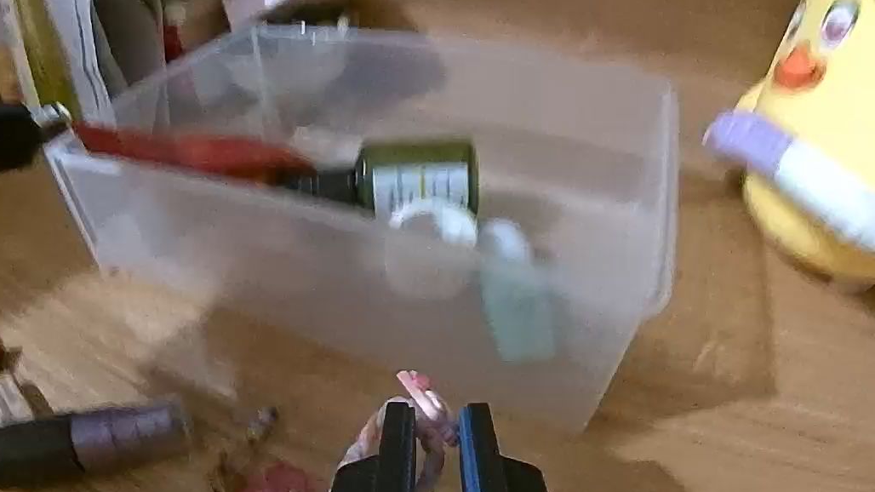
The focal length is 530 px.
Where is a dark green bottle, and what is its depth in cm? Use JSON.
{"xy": [389, 173], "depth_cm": 22.5}
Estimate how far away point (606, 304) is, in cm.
12.8
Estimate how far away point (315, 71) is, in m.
0.29
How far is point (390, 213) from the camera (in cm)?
23.1
